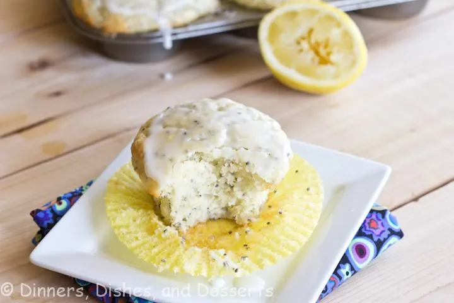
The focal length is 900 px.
Going straight from the muffin @ (210, 161) to the yellow cupcake liner @ (216, 235) covers 38 mm.
To fit around the muffin @ (210, 161), the fingers should spread 80 mm.
At its longest, the yellow cupcake liner @ (216, 235) measures roughly 101 mm.
